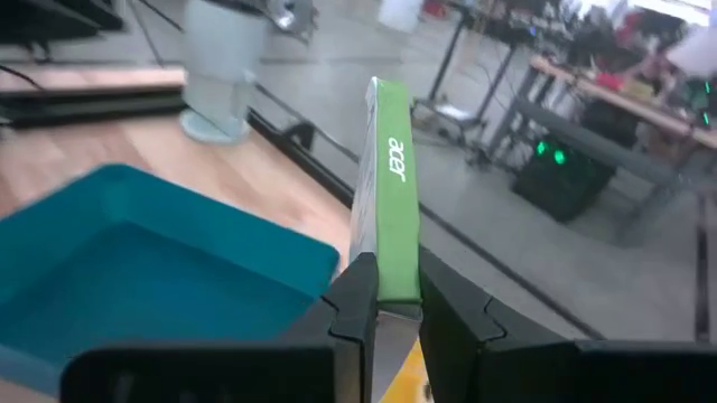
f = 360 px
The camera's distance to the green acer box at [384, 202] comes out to 0.11 m.
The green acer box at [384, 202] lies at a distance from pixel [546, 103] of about 2.94 m.
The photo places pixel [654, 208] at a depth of 2.36 m.
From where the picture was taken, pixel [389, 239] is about 0.10 m away.
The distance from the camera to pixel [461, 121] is 3.05 m.
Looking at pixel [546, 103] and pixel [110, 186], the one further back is pixel [546, 103].
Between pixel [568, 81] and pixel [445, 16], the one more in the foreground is pixel [568, 81].
